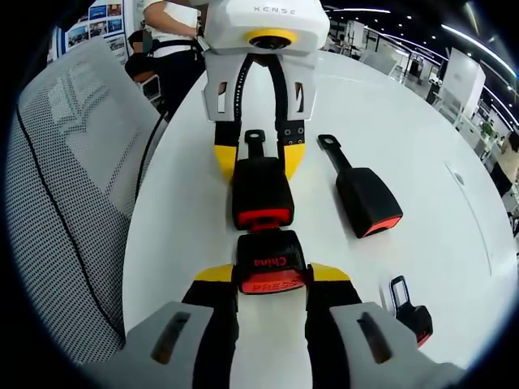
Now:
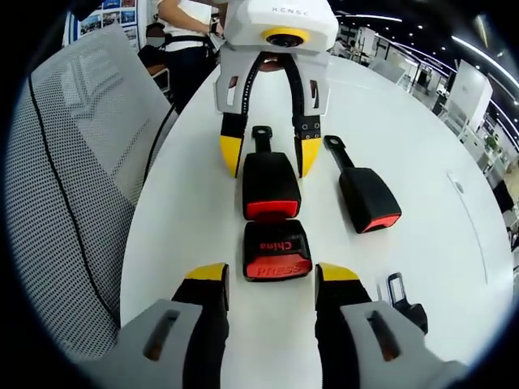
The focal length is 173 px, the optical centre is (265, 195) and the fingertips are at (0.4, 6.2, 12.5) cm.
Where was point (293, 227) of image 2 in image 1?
[288, 238]
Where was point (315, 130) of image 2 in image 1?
[299, 136]
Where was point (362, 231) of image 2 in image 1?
[362, 235]
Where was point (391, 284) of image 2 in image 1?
[394, 288]
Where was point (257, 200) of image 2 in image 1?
[248, 210]
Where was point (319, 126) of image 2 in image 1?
[303, 131]
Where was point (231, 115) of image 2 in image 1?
[224, 123]
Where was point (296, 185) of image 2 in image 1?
[288, 192]
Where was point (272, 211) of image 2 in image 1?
[265, 220]
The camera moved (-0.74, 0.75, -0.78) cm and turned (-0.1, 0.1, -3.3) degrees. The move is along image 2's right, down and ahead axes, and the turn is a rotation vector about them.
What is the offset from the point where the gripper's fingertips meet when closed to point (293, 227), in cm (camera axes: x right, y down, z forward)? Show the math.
In image 1: (288, 238)
Lens distortion: small
Corrected for the turn = (288, 238) rotated by (0.1, -0.1, 3.3) degrees = (285, 239)
Shift in y = 239 - 227 = 12 px
Pixels from centre = 239 - 195 = 44 px
Depth = (focal length · move down - pixels from centre · move ahead) / shift = (173 · 0.75 - 44 · (-0.78)) / 12 = (129.75 - (-34.32)) / 12 = 164.07 / 12 = 13.7 cm
Right of the camera = (x - centre x) · depth / focal length = (293 - 265) · 13.7 / 173 = 2.2 cm
Down from the camera = (y - centre y) · depth / focal length = (227 - 195) · 13.7 / 173 = 2.5 cm
From the fingertips = (right, down, depth) - fingertips = (2.2, 2.5, 13.7) - (0.4, 6.2, 12.5) = (1.8, -3.7, 1.2) cm
Would closing now pinch that exact spot? no
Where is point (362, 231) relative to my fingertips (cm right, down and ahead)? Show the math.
In image 1: (362, 235)
Lens distortion: too large to triangulate
Depth by eye ≈ 14.9 cm
Right of the camera ≈ 9.6 cm
Down from the camera ≈ 3.6 cm
From the fingertips = (right, down, depth) - fingertips = (9.6, 3.6, 14.9) - (0.4, 6.2, 12.5) = (9.2, -2.6, 2.4) cm
Would closing now pinch that exact spot? no
